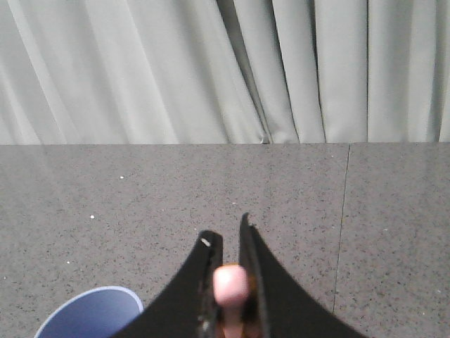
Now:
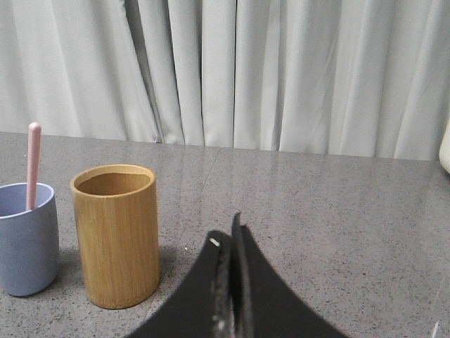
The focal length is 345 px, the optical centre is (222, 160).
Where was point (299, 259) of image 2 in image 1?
out of view
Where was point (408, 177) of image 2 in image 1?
out of view
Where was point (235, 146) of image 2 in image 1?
[371, 140]
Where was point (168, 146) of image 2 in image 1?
[278, 147]
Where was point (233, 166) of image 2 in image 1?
[377, 177]
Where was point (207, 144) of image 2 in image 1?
[330, 140]
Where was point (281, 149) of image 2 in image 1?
[444, 139]
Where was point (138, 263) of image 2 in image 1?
out of view
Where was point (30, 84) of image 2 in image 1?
[117, 90]
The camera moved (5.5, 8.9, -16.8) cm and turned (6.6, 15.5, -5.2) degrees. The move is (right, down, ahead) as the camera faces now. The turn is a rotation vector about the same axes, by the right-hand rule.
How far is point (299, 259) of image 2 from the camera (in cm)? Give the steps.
Match in image 1: out of view, so can't triangulate
Depth by eye ≈ 44.2 cm
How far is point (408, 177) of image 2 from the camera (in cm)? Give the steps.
Match in image 1: out of view, so can't triangulate
Depth by eye ≈ 69.0 cm
